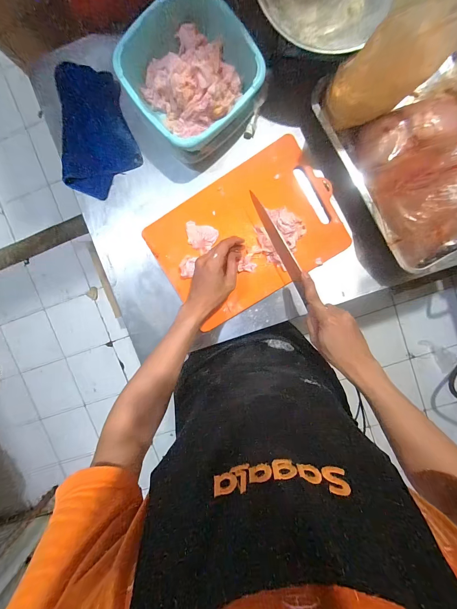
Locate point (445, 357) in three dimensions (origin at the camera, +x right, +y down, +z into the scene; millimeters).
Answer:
(1137, 276, 1362)

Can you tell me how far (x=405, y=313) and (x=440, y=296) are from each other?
0.622ft

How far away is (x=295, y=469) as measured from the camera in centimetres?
23.3

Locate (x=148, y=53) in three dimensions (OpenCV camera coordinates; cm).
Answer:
(-13.9, -43.6, 45.2)

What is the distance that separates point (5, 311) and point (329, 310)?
1.77 m

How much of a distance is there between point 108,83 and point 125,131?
3.39 inches

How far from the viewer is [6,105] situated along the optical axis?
52.86 inches

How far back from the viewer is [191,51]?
0.45 meters

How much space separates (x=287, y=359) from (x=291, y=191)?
1.062 ft

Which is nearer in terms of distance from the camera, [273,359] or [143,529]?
[143,529]

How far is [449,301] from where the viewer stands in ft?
4.34

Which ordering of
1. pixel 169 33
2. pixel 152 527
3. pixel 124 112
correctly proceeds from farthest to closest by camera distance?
pixel 124 112, pixel 169 33, pixel 152 527

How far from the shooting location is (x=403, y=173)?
1.379 ft

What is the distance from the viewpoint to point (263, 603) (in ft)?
0.51

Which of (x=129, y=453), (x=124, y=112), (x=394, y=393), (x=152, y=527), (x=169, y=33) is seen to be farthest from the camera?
(x=124, y=112)

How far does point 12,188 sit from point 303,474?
1867mm

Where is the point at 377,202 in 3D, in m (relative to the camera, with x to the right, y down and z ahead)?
(0.254, -0.174, 0.445)

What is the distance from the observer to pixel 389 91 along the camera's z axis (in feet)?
1.32

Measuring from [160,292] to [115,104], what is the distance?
1.227ft

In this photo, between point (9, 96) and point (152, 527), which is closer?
point (152, 527)

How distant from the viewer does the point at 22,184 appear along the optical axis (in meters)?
1.41

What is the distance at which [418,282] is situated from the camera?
1305 mm

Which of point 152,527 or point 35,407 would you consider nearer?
point 152,527
